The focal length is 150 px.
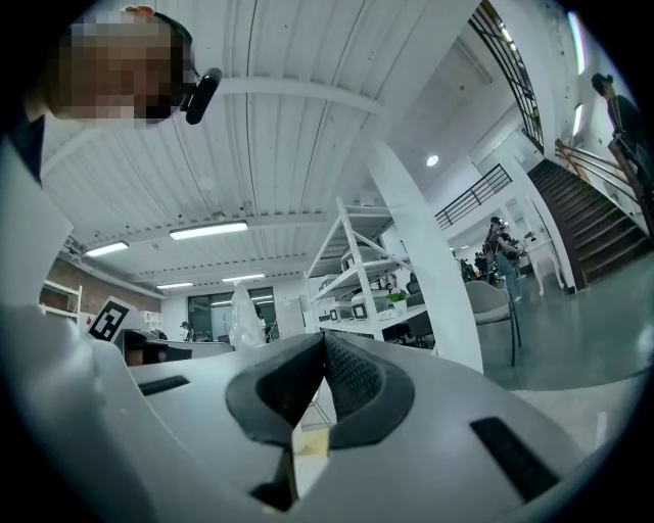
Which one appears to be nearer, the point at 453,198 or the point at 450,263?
the point at 450,263

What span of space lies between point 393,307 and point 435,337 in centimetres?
42.5

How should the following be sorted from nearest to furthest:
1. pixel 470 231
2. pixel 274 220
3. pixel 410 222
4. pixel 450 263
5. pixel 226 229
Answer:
pixel 450 263
pixel 410 222
pixel 226 229
pixel 274 220
pixel 470 231

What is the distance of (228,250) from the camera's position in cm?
320.6

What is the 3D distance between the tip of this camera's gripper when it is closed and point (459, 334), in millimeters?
1197

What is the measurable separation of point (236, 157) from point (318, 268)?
177.8 centimetres

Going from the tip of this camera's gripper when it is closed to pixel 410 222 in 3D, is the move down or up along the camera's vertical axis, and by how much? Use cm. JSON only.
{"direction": "up", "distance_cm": 33.6}

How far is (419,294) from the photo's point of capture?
4.070ft

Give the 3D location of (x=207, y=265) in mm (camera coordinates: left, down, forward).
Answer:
(3187, 162, 3546)

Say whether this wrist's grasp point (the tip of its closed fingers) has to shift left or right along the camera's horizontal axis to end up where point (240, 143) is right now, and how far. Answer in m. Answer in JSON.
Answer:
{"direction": "left", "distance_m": 0.893}

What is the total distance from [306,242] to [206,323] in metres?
4.232

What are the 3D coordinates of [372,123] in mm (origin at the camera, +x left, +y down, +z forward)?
(-467, -1405, 1260)

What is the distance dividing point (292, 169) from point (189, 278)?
4.537 meters

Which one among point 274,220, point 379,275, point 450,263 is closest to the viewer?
point 450,263

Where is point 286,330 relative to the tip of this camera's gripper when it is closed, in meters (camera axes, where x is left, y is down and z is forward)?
(1.278, 2.216, 4.468)

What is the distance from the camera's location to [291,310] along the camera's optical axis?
4861 millimetres

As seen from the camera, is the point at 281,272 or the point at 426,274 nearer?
the point at 426,274

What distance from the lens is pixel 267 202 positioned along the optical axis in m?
2.202

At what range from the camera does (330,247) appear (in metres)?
1.717

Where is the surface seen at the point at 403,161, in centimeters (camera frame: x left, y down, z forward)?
(-263.9, -338.1, 455.1)

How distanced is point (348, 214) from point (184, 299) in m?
6.073

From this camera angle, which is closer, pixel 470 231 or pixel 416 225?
pixel 416 225

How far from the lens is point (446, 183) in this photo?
4963 mm

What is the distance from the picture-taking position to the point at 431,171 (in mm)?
5022

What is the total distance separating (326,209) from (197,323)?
535.8 centimetres

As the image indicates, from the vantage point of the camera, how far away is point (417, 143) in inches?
153.65

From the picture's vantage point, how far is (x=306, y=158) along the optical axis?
167.7 centimetres
